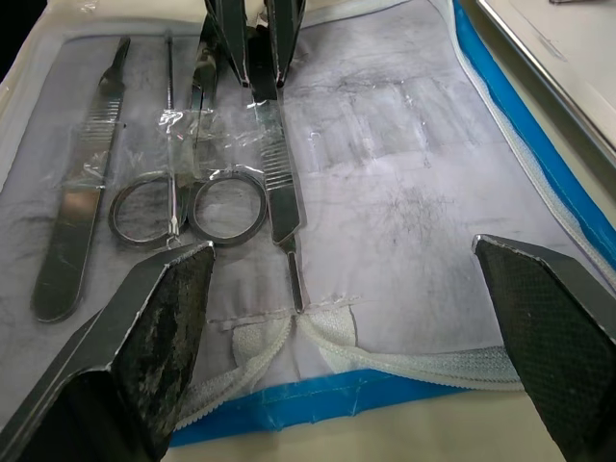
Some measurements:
Input: Distance of the surface at x=228, y=150 from the lens in meters? Digits only.
Output: 0.126
Input: Distance of the surface at x=186, y=257 from the lens in meters? Digits only.
Output: 0.082
Input: Distance of the surface at x=498, y=320 from the lens in meters? Digits only.
Output: 0.087
